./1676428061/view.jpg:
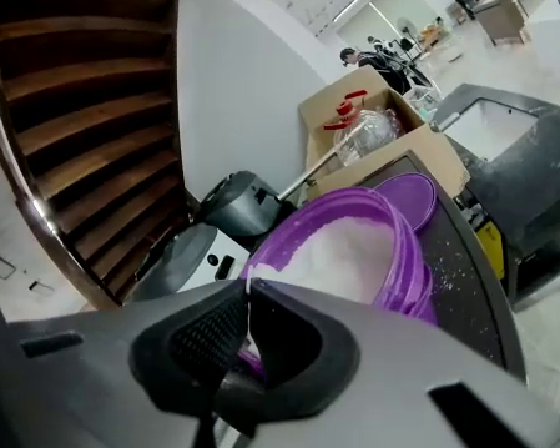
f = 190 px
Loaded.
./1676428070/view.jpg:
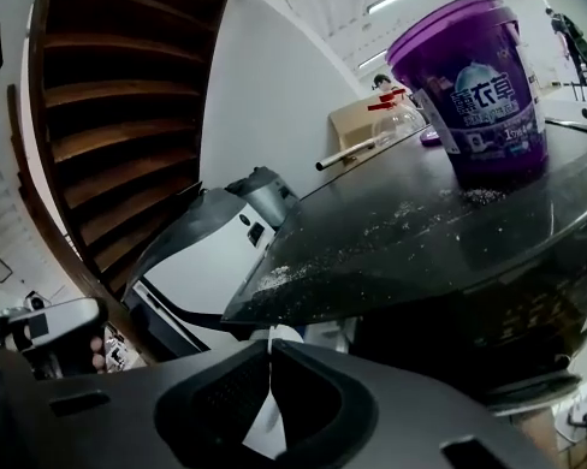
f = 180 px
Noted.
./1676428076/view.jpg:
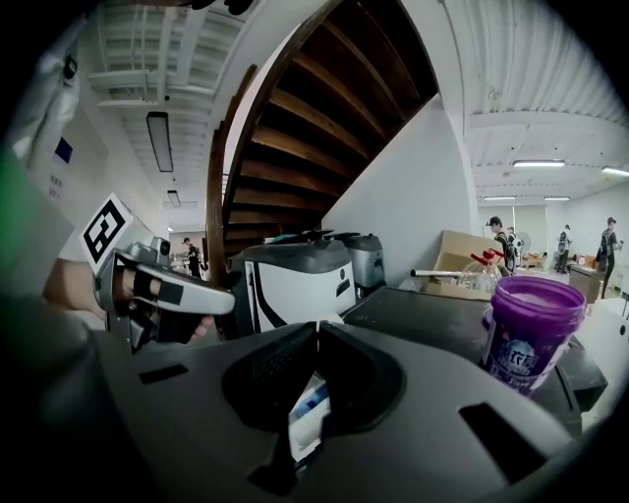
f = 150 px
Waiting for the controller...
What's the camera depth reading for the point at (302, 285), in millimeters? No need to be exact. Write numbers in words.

Five hundred sixty millimetres.

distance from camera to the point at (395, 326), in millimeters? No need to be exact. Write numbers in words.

Three hundred fifty-seven millimetres.

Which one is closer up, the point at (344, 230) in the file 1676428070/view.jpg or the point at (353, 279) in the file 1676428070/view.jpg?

The point at (353, 279) in the file 1676428070/view.jpg.

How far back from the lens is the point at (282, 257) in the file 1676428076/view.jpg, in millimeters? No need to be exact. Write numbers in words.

Five hundred ninety-two millimetres.

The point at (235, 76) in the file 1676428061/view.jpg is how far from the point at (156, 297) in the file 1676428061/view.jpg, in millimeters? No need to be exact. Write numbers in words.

One thousand four hundred forty millimetres.

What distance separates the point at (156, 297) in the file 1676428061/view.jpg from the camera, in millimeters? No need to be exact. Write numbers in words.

Five hundred seventy-two millimetres.

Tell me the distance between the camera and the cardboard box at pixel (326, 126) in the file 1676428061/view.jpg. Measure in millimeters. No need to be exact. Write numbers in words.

Six hundred thirty-seven millimetres.

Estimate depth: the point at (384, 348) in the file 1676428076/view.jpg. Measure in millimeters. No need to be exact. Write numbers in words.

Sixty-one millimetres.

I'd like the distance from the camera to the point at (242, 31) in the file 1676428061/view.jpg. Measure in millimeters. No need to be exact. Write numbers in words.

Eight hundred seventy-five millimetres.

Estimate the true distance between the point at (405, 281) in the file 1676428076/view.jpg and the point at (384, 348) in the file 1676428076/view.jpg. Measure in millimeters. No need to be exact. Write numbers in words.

One thousand three hundred sixty-nine millimetres.

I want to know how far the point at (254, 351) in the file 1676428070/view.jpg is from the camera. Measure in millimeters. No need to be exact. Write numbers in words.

Eighty-six millimetres.

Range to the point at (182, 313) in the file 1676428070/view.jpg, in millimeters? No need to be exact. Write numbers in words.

Four hundred ninety-one millimetres.

